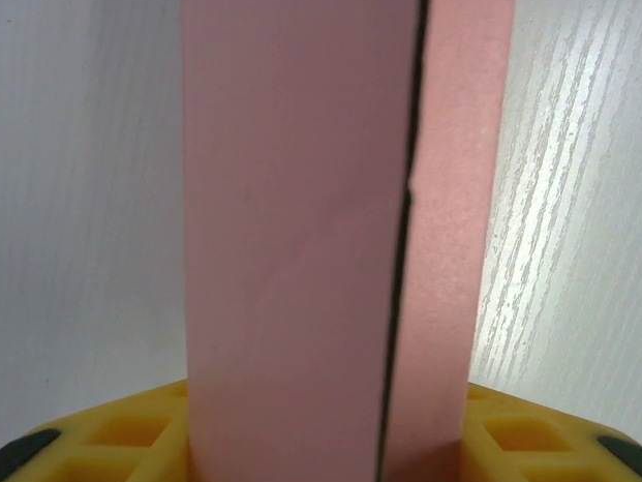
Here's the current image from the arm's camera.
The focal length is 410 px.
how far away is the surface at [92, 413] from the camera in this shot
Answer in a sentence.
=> The distance from the camera to the surface at [92, 413] is 70 millimetres.
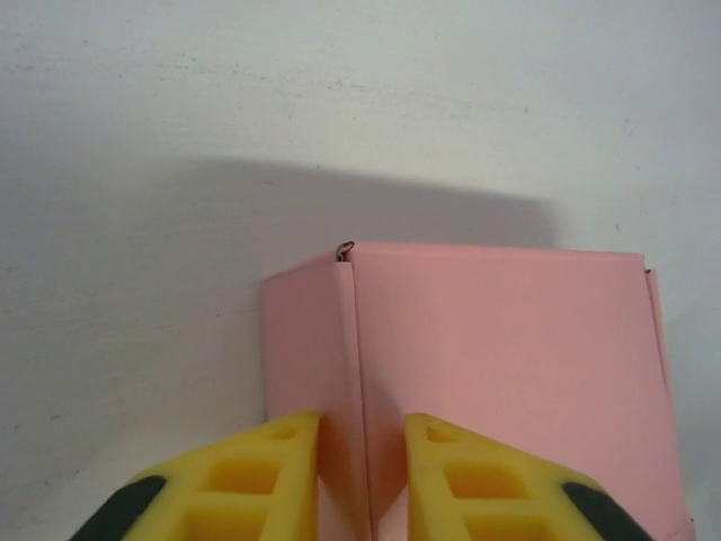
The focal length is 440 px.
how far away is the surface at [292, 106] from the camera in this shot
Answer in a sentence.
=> The distance from the camera to the surface at [292, 106] is 130 millimetres.
